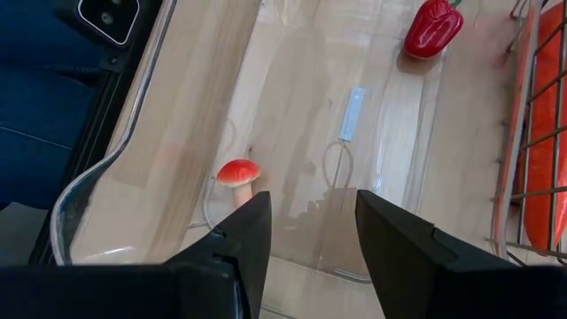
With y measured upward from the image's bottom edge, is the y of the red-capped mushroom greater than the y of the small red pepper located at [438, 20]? no
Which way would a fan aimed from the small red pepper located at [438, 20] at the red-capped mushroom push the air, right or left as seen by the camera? left
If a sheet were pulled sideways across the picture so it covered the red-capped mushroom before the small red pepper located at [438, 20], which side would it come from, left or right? left
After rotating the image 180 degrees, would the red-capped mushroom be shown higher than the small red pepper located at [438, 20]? yes
